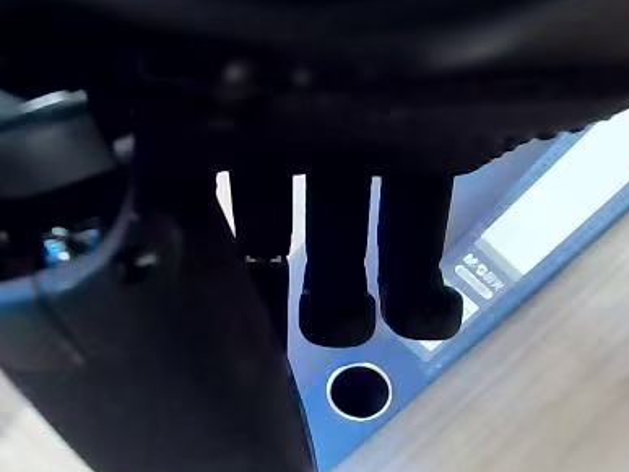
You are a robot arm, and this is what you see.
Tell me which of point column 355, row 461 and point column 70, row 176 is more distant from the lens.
Point column 355, row 461
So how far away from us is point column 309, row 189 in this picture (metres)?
0.133 m
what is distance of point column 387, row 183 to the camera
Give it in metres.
0.124 m
